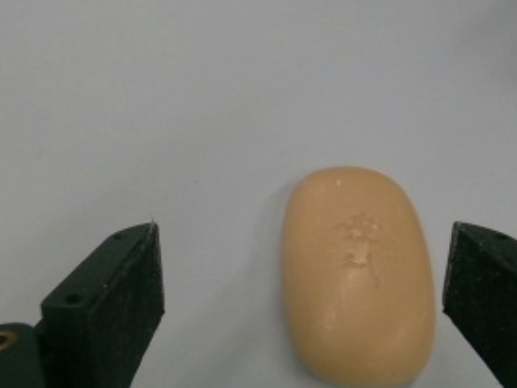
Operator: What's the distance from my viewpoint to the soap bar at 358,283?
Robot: Maybe 14.6cm.
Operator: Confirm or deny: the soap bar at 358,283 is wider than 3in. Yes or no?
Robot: no
